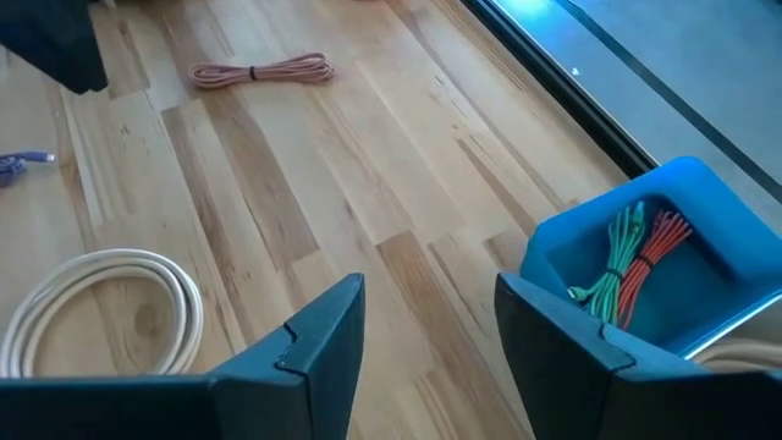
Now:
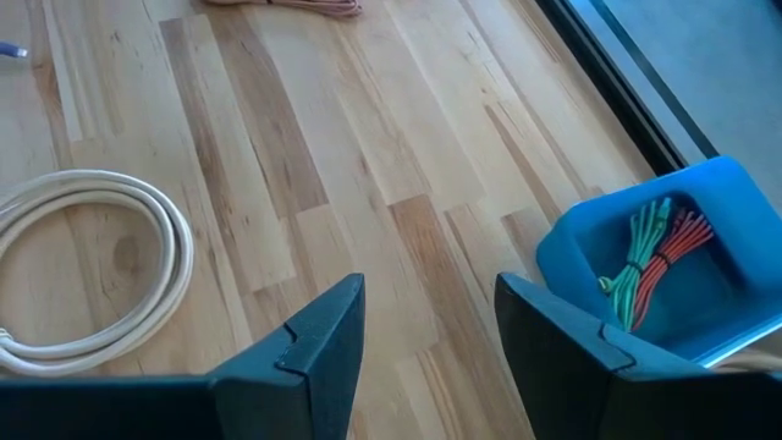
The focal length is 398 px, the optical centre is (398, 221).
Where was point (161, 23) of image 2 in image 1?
[163, 112]
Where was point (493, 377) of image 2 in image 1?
[489, 395]
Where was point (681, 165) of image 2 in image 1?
[651, 167]
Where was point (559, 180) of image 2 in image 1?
[535, 199]
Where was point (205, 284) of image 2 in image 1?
[215, 337]
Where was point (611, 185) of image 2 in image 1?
[587, 196]
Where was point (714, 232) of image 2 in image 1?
[692, 228]
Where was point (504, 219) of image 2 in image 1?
[485, 243]
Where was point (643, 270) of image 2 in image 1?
[623, 275]
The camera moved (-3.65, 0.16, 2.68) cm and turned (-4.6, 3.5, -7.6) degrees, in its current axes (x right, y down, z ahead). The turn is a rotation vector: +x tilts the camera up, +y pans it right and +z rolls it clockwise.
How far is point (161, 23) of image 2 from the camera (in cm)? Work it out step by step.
Match in image 1: (163, 112)
Lens distortion: small
With the camera's turn undone = (163, 112) rotated by (4.6, -3.5, 7.6) degrees = (141, 38)
Parallax in x = 141 - 161 = -20 px
Pixels from centre = 141 - 398 = -257 px
Depth = (focal length * move right - pixels from centre * move ahead) / parallax = (398 * (-3.65) - (-257) * 2.68) / (-20) = (-1452.7 - (-688.76)) / (-20) = -763.94 / (-20) = 38.2 cm
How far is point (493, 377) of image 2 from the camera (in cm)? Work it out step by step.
Match in image 1: (489, 395)
Lens distortion: small
With the camera's turn undone = (489, 395) rotated by (4.6, -3.5, 7.6) degrees = (441, 365)
Parallax in x = 441 - 493 = -52 px
Pixels from centre = 441 - 398 = 43 px
Depth = (focal length * move right - pixels from centre * move ahead) / parallax = (398 * (-3.65) - 43 * 2.68) / (-52) = (-1452.7 - 115.24) / (-52) = -1567.94 / (-52) = 30.2 cm
